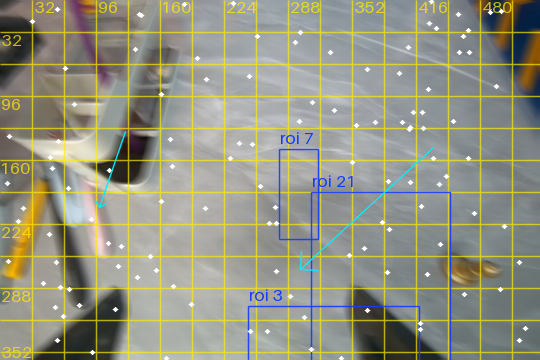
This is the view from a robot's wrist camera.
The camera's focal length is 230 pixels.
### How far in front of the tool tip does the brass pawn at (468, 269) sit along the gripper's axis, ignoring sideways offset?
0.086m.

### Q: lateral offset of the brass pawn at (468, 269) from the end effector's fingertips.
0.211m right.

